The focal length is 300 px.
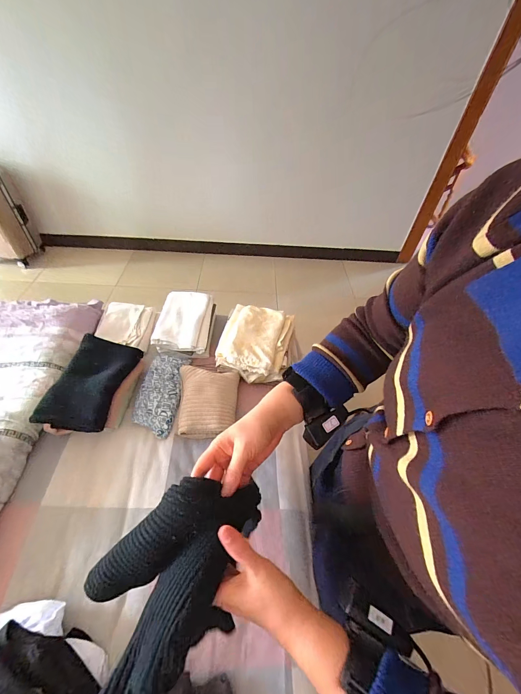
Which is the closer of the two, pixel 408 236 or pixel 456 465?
pixel 456 465

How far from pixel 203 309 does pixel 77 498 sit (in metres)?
0.687

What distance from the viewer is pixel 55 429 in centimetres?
82.0

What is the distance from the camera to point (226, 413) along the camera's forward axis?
89.8 cm

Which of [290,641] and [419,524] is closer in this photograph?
[419,524]

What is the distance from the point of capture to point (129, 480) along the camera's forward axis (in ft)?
2.637

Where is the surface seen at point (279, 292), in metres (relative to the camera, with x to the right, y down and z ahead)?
(0.128, -0.396, 2.129)

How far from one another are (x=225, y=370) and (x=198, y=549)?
70.0cm

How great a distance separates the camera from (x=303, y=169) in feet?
4.522

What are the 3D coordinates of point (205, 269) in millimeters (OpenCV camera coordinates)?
(-395, -550, 2084)

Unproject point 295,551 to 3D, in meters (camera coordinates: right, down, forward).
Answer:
(0.083, 0.492, 0.733)

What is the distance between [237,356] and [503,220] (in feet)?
2.628

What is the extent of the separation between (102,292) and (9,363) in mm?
1139

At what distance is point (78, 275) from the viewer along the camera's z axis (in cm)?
204.7

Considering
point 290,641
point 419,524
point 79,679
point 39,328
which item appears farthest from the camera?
point 39,328

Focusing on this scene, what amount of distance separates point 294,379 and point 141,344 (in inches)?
31.20

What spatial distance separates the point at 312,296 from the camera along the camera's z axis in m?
2.171

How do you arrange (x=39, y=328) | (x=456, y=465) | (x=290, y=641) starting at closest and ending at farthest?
1. (x=456, y=465)
2. (x=290, y=641)
3. (x=39, y=328)

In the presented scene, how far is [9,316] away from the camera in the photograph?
101.1cm

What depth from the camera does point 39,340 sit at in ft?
3.098

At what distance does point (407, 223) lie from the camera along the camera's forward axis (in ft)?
7.161

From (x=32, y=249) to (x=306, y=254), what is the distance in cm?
194.7

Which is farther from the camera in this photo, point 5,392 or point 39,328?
point 39,328
